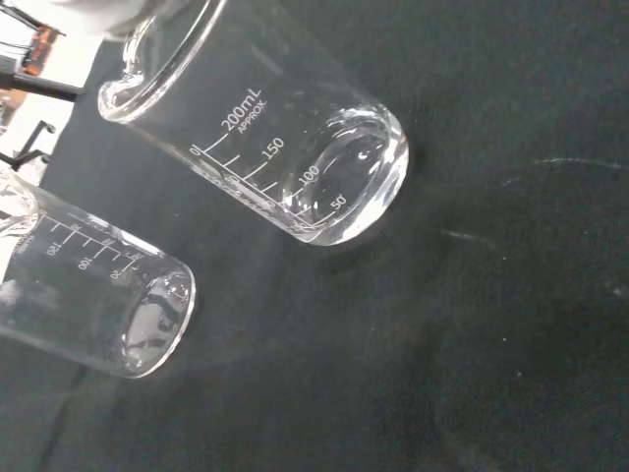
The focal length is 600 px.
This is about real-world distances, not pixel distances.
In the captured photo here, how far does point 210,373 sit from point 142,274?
6.1cm

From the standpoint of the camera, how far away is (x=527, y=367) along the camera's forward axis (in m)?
0.160

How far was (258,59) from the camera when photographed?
184mm

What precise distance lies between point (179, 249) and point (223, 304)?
0.227ft

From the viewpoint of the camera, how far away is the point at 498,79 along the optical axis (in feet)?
0.722

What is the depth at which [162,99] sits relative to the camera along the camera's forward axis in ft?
0.590

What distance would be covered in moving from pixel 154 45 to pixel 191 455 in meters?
0.158

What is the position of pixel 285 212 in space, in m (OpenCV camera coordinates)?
(-0.012, -0.009, 0.223)

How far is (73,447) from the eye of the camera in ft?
0.998

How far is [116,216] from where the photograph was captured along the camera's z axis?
41.5 cm

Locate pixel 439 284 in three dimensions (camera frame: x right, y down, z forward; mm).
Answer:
(39, 16, 194)

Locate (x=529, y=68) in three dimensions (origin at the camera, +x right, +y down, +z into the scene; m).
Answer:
(0.074, -0.059, 0.212)

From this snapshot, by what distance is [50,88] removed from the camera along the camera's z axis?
66.5 centimetres

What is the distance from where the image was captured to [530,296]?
0.170 m

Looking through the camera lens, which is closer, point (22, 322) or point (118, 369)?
point (22, 322)

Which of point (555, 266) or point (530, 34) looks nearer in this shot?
point (555, 266)

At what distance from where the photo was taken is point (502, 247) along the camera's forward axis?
18.4 cm

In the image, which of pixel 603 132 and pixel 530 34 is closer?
pixel 603 132

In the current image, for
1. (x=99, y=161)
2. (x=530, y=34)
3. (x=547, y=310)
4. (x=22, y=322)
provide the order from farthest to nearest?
(x=99, y=161) → (x=22, y=322) → (x=530, y=34) → (x=547, y=310)

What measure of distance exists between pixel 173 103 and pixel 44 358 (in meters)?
0.269

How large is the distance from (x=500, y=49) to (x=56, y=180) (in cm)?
45.3

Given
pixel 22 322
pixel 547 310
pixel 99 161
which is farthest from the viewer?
pixel 99 161
